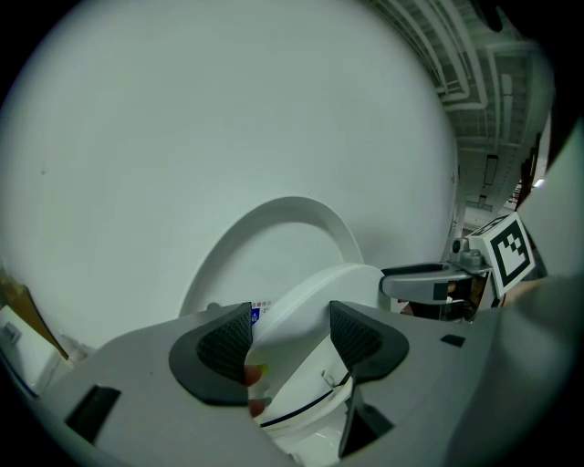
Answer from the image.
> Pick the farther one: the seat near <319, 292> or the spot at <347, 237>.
spot at <347, 237>
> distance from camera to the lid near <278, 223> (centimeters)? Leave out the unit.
22.9
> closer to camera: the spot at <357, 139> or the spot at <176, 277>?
spot at <176, 277>
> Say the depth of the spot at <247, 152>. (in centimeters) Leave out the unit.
22.9
